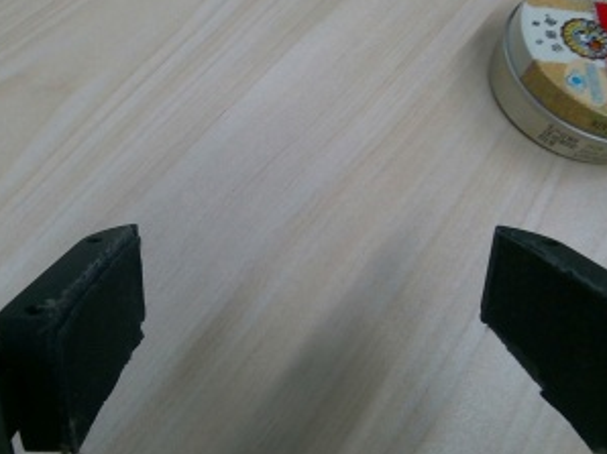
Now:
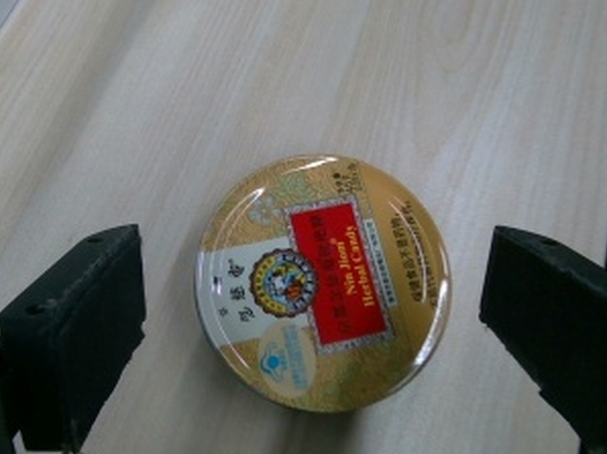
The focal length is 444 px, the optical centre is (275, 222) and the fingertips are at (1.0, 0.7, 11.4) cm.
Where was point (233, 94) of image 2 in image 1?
out of view
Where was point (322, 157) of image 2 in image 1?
out of view
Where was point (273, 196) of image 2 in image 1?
out of view
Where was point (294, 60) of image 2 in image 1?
out of view
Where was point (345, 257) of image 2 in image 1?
out of view
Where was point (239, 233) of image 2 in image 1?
[554, 1]
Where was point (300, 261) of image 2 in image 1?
[600, 30]
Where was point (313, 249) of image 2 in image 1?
out of view
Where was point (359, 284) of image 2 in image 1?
out of view
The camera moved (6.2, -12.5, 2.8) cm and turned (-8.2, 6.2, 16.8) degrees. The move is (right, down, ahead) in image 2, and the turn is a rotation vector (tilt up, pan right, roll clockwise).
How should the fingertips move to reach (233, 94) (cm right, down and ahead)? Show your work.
In image 1: out of view, so can't triangulate
Depth by eye ≈ 15.9 cm
Right of the camera = (x - centre x) × depth / focal length = (233 - 275) × 15.9 / 444 = -1.5 cm
Down from the camera = (y - centre y) × depth / focal length = (94 - 222) × 15.9 / 444 = -4.6 cm
From the fingertips = (right, down, depth) - fingertips = (-1.5, -4.6, 15.9) - (1.0, 0.7, 11.4) = (-2.5, -5.3, 4.5) cm
Between the fingers? no
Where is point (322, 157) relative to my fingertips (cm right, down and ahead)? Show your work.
In image 1: out of view, so can't triangulate
Depth by eye ≈ 12.8 cm
Right of the camera = (x - centre x) × depth / focal length = (322 - 275) × 12.8 / 444 = 1.4 cm
Down from the camera = (y - centre y) × depth / focal length = (157 - 222) × 12.8 / 444 = -1.9 cm
From the fingertips = (right, down, depth) - fingertips = (1.4, -1.9, 12.8) - (1.0, 0.7, 11.4) = (0.4, -2.6, 1.4) cm
Between the fingers? no
